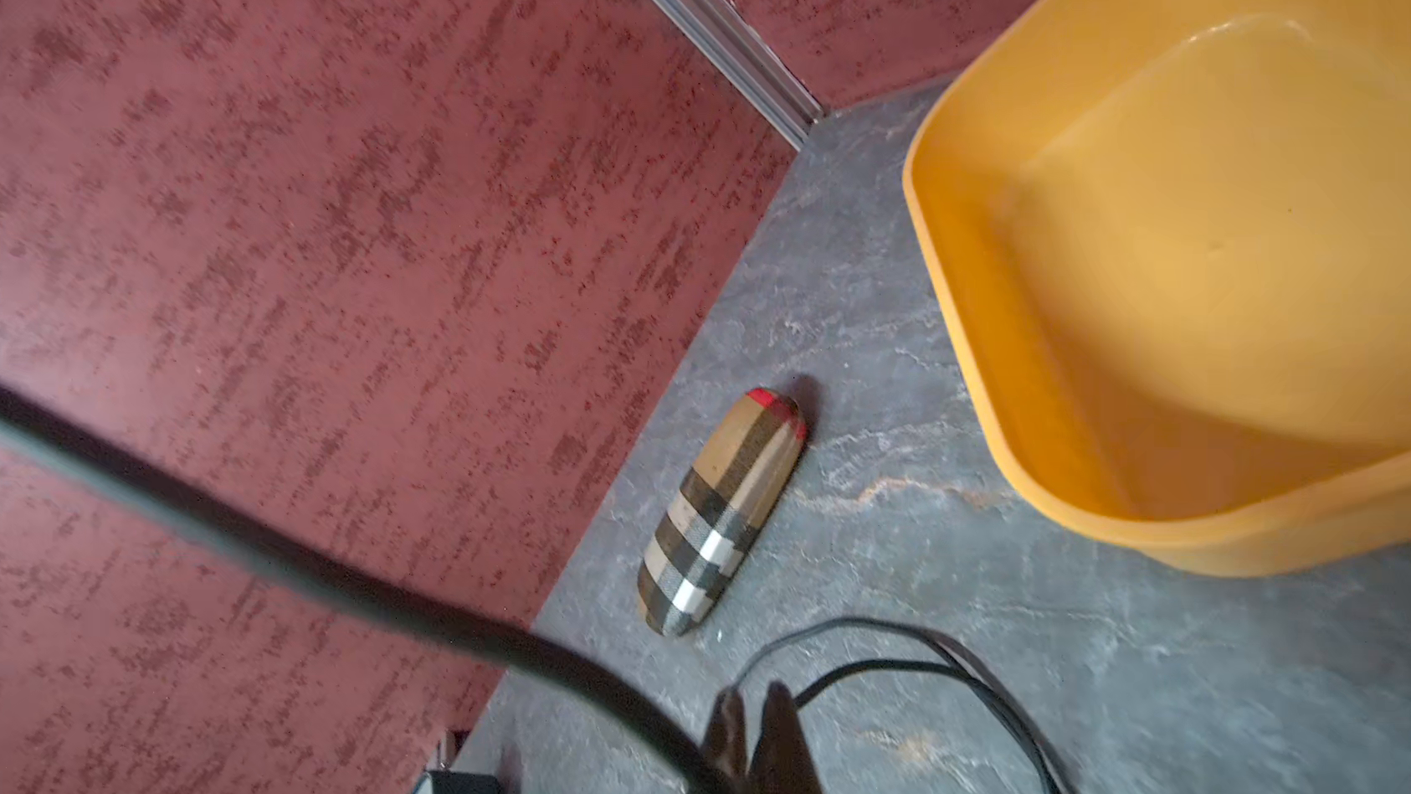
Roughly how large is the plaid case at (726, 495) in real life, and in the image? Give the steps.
True span ~ 15.5 cm
Endpoints: (652, 628), (782, 395)
Span in the image = sqrt((782 - 652)**2 + (628 - 395)**2) = 267 px
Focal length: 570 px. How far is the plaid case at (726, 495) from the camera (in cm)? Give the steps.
Distance = focal length * true span / span in the image = 570 * 15.5 / 267 = 33.1 cm
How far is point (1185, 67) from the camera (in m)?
0.26
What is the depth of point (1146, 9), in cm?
25.5
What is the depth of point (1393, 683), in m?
0.14
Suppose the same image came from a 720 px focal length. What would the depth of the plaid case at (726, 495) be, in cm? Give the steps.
Distance = focal length * true span / span in the image = 720 * 15.5 / 267 = 41.8 cm
